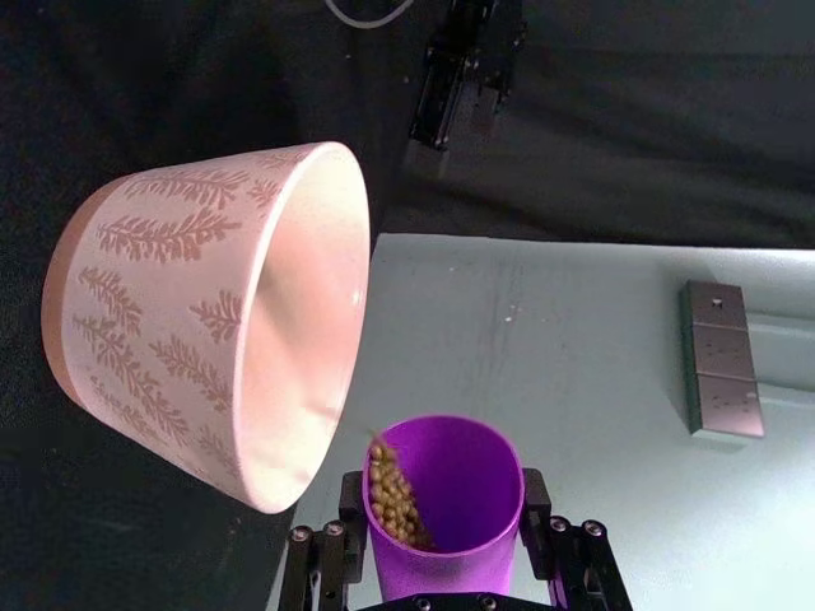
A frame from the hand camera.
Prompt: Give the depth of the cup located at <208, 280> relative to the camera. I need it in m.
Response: 0.131 metres

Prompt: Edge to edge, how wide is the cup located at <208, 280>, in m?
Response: 0.135 metres

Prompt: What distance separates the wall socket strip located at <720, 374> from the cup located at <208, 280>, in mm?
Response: 834 millimetres

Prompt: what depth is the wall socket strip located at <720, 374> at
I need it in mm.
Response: 763 millimetres

